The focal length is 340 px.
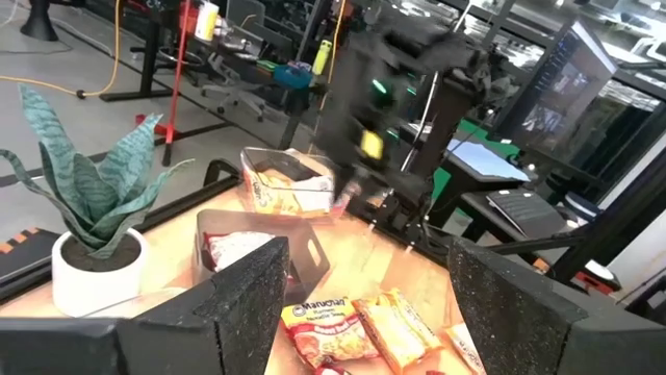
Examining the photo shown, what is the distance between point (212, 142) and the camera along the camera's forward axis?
2.70 m

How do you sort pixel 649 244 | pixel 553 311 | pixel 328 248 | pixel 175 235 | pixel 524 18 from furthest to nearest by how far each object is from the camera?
pixel 524 18, pixel 649 244, pixel 328 248, pixel 175 235, pixel 553 311

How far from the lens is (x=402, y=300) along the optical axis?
2.016 feet

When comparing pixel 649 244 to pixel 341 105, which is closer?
pixel 341 105

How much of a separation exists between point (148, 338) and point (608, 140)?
3958mm

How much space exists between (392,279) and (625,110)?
3.44 m

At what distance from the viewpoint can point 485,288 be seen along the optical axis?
83mm

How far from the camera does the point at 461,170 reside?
1152 millimetres

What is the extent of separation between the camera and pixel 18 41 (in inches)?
106.88

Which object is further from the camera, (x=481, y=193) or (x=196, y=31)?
(x=196, y=31)

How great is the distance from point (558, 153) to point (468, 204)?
2747 millimetres

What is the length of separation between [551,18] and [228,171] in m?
3.36

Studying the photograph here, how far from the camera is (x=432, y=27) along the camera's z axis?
16.28 inches

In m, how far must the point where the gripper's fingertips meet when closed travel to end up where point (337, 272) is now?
0.57

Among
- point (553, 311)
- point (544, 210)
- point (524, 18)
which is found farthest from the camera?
point (524, 18)

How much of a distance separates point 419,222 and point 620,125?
10.573ft

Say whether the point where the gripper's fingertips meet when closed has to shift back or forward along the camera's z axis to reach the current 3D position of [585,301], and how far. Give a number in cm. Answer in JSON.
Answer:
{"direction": "back", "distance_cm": 4.5}

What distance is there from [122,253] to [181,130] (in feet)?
8.20

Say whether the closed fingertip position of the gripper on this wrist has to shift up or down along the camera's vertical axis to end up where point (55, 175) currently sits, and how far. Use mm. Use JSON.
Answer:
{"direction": "up", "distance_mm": 35}

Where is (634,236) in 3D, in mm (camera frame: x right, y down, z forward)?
(2252, 348, 2517)

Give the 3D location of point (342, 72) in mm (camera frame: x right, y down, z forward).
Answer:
(7, -134, 381)

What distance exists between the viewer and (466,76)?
1.885 feet

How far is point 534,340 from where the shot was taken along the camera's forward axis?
0.07m

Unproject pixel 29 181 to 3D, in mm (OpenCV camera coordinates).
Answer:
(-277, -8, 300)

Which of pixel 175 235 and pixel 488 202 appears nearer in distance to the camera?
pixel 175 235

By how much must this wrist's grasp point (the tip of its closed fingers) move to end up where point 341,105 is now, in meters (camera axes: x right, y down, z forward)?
(-0.004, -0.116, 0.275)

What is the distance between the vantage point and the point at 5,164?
1662 millimetres
